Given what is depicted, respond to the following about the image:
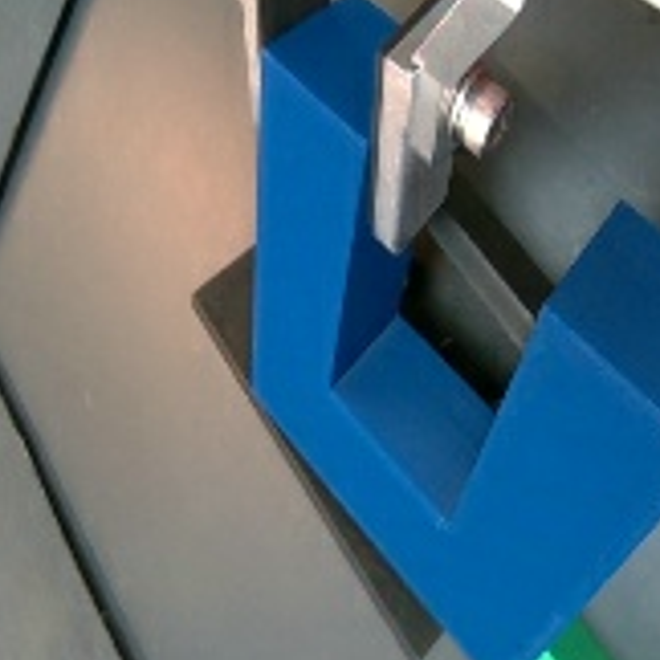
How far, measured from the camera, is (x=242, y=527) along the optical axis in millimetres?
274

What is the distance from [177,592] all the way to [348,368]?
0.17 m

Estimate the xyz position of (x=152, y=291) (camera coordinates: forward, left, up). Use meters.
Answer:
(0.291, 0.082, 0.014)

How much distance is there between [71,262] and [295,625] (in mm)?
173

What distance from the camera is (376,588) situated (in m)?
0.20

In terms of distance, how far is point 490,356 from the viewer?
20.9 centimetres

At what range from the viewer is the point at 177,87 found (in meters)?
0.28

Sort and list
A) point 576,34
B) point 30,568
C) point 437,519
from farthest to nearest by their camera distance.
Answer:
point 30,568 → point 576,34 → point 437,519

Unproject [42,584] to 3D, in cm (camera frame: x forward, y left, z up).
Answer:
(31.4, 14.2, -9.5)

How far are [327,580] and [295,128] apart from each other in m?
0.16

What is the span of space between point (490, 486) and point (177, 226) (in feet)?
0.61

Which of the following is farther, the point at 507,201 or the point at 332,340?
the point at 507,201

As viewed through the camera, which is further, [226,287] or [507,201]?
[226,287]

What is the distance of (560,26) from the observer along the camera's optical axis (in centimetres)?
19.7

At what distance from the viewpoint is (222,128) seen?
265 millimetres

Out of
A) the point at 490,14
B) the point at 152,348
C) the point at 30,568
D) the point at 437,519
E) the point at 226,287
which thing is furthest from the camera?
the point at 30,568

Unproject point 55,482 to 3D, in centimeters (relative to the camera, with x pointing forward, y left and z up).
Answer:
(33.5, 14.6, -6.1)

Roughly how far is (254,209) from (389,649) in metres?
0.14

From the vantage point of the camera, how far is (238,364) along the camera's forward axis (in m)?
0.22

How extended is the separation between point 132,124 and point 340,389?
174mm

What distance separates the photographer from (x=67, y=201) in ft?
1.04

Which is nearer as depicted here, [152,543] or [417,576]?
[417,576]

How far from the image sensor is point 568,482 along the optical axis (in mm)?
121
